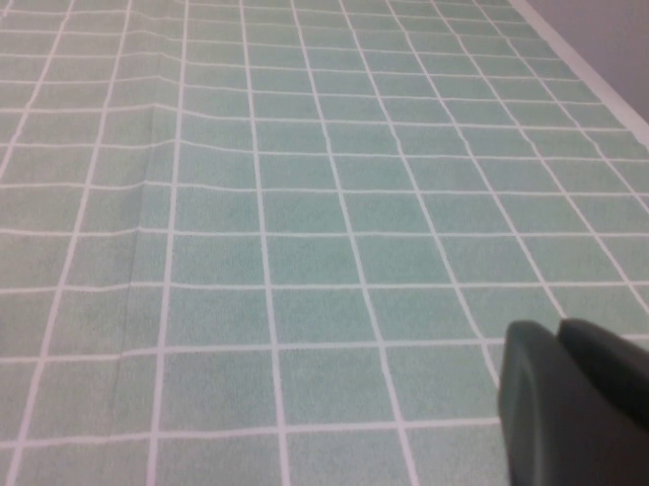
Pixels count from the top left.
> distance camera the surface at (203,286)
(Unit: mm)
306
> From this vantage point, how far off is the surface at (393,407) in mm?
264
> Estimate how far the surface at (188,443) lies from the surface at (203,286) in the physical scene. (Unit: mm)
87
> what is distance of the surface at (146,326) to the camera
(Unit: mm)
282
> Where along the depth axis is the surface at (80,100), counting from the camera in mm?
424
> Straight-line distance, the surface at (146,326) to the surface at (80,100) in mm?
216
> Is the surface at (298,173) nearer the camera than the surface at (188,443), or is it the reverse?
surface at (188,443)
